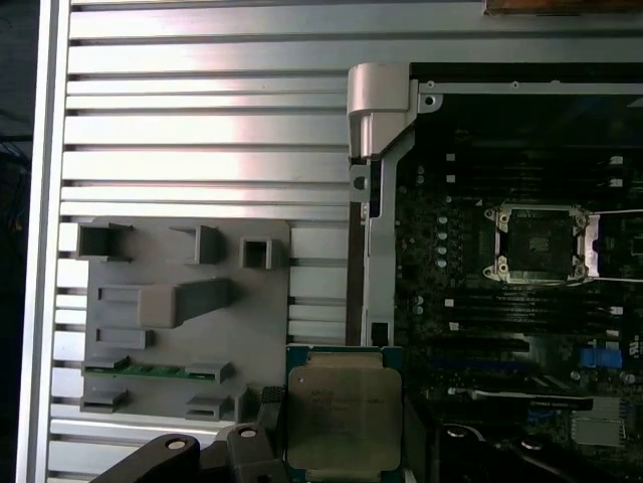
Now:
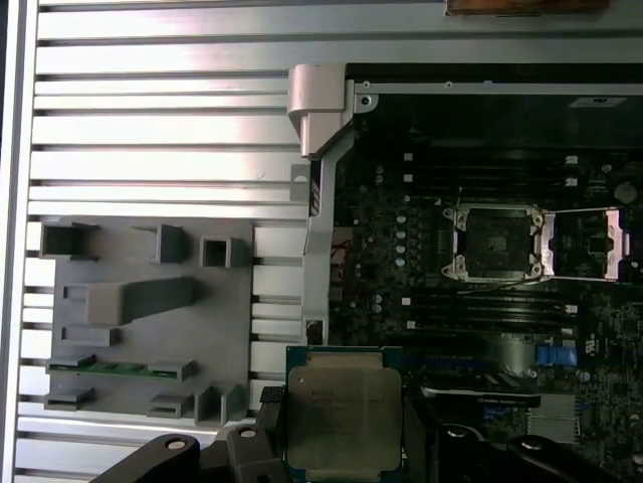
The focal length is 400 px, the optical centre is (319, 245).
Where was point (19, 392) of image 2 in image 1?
[52, 394]
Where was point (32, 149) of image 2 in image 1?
[64, 149]
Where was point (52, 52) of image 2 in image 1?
[84, 51]
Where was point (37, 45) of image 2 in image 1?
[69, 45]
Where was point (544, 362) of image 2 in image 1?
[587, 364]
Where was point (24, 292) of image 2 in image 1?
[56, 293]
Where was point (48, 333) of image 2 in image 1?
[81, 335]
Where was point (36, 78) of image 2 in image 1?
[68, 78]
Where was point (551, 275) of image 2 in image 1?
[595, 276]
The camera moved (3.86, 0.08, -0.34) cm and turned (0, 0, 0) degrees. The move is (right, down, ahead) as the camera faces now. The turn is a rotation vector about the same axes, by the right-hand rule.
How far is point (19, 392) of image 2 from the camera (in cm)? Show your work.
In image 1: (52, 394)
Lens distortion: small
Without the rotation = (52, 394) rotated by (0, 0, 0) degrees = (52, 394)
Shift in x = 52 − 19 = 33 px
Pixels from centre = 52 − 319 = -267 px
Depth = (focal length × move right − pixels from centre × move ahead) / shift = (400 × 3.86 − (-267) × (-0.34)) / 33 = (1544 − 90.78) / 33 = 1453.22 / 33 = 44.0 cm
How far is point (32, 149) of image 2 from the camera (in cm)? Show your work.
In image 1: (64, 149)
Lens distortion: small
Without the rotation = (64, 149) rotated by (0, 0, 0) degrees = (64, 149)
Shift in x = 64 − 32 = 32 px
Pixels from centre = 64 − 319 = -255 px
Depth = (focal length × move right − pixels from centre × move ahead) / shift = (400 × 3.86 − (-255) × (-0.34)) / 32 = (1544 − 86.7) / 32 = 1457.3 / 32 = 45.5 cm
